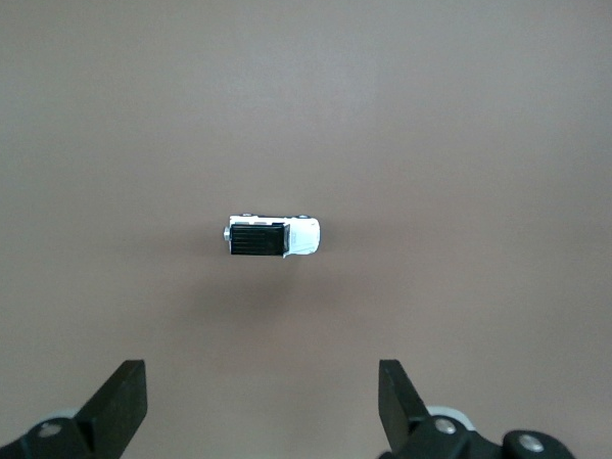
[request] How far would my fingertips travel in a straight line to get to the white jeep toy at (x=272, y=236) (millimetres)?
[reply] 366 mm
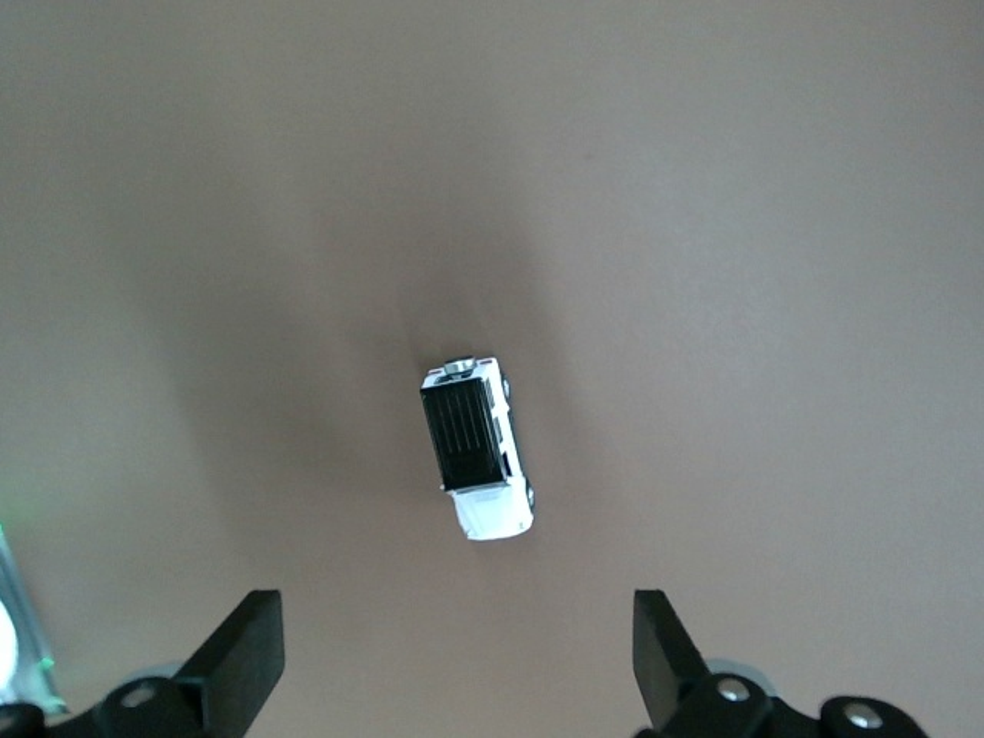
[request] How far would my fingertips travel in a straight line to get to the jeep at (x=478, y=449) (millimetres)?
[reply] 218 mm
